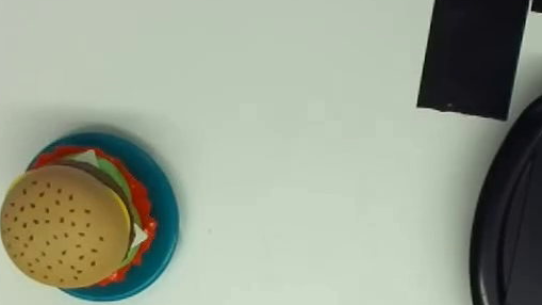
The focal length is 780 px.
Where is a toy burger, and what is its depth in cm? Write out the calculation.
Position in the image: (87, 209)
Endpoints: (13, 184), (174, 246)
Size in the image = sqrt((174 - 13)^2 + (246 - 184)^2) = 173 px
True size: about 9.5 cm
Depth = focal length * true size / size in the image = 780 * 9.5 / 173 = 42.8 cm
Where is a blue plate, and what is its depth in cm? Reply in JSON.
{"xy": [116, 145], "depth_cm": 45.1}
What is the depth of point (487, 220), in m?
0.415
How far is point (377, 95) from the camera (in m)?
0.438
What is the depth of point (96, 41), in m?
0.449
